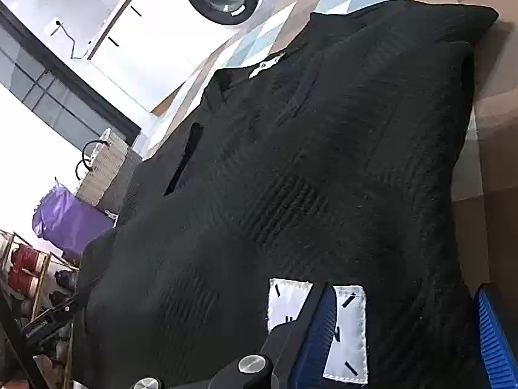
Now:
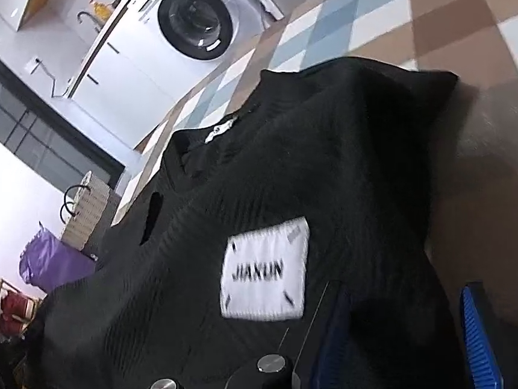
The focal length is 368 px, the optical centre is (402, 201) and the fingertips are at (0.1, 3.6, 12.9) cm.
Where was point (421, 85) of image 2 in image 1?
[467, 19]
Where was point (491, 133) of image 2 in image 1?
out of view
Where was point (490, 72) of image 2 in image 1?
out of view
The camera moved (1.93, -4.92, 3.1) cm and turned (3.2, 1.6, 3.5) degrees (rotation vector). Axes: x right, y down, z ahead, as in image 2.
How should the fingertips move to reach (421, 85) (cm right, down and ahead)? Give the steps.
Same point in image 1: (467, 19)
Lens distortion: too large to triangulate
Depth by eye ≈ 20.2 cm
Right of the camera ≈ 1.1 cm
Down from the camera ≈ -6.6 cm
Offset = (right, down, depth) - fingertips = (1.1, -6.6, 20.2) - (0.1, 3.6, 12.9) = (1.0, -10.2, 7.3) cm
Is that point where the fingertips would close? no
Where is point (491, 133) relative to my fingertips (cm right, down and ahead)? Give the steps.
Same point in image 1: out of view, so can't triangulate
Depth by eye ≈ 18.0 cm
Right of the camera ≈ 4.5 cm
Down from the camera ≈ -3.4 cm
Offset = (right, down, depth) - fingertips = (4.5, -3.4, 18.0) - (0.1, 3.6, 12.9) = (4.4, -7.0, 5.1) cm
Is that point where the fingertips would close? no
